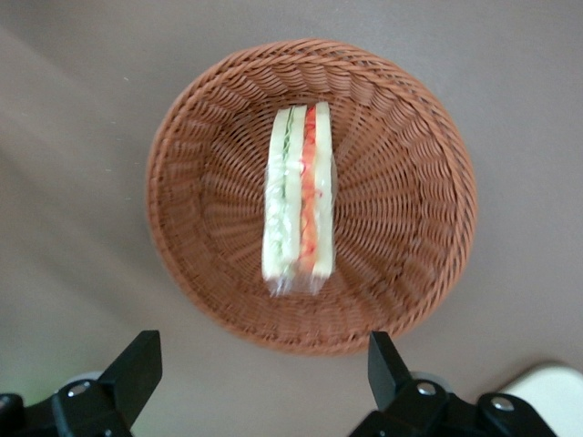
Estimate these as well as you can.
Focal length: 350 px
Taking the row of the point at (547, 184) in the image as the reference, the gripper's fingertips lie below it.
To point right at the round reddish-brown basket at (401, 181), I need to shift 11 cm right and 6 cm up.
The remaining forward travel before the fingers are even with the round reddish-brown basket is 18 cm.
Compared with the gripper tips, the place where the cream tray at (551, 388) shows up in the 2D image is lower.
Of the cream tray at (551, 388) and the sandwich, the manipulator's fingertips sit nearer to the sandwich.
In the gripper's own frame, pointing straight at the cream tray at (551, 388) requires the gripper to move down.
